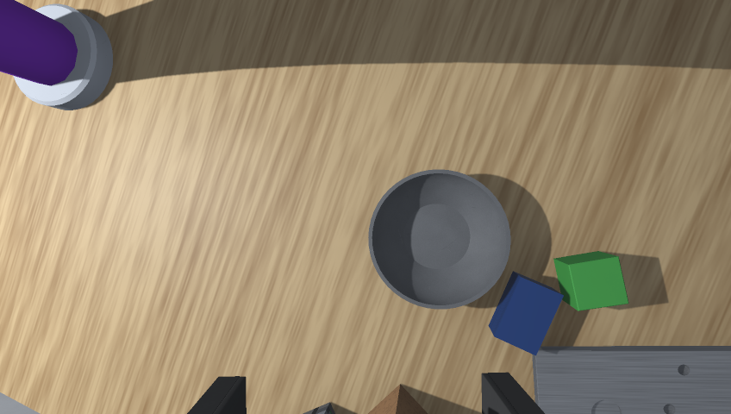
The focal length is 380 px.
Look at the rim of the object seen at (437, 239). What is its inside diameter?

0.094 m.

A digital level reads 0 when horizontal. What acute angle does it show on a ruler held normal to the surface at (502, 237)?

22°.

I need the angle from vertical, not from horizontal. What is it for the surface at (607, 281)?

90°.

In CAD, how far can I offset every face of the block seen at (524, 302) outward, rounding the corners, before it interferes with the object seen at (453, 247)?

0.014 m.

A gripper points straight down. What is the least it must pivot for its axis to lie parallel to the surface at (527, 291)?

90°.

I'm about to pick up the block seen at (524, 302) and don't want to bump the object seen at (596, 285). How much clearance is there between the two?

0.005 m.

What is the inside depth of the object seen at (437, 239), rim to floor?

0.026 m.

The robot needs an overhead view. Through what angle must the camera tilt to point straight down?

9°.

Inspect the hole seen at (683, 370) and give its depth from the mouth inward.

0.005 m.

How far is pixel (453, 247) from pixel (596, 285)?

0.097 m.

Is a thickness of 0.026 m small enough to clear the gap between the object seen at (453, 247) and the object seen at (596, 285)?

Yes.

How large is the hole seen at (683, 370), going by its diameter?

0.008 m.

